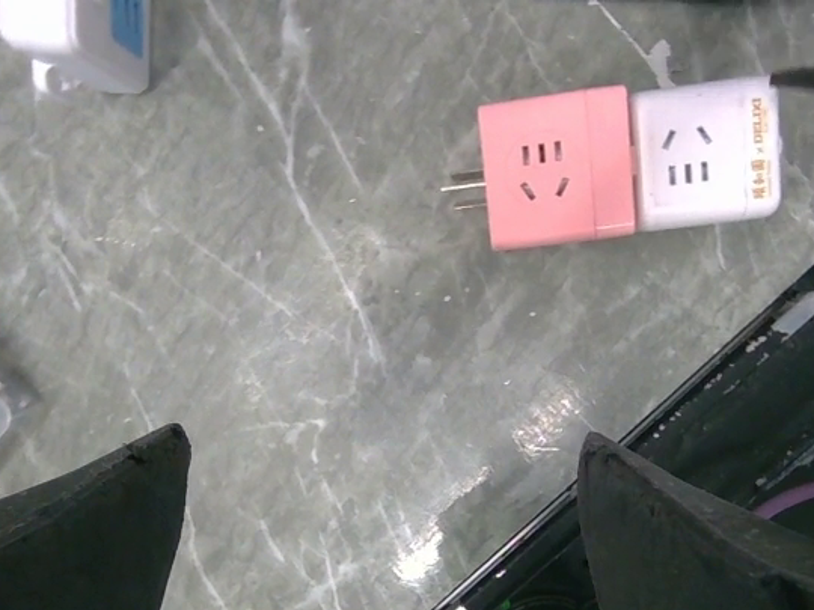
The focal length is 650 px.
Operator: With pixel x growing to the right, is the x of the plug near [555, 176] minus the x of the white socket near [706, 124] negative or positive?
Robot: Negative
Operator: If the plug and the white socket got mixed up and traded places, where would the white socket sit relative to the plug afterward, right or left?
Robot: Left
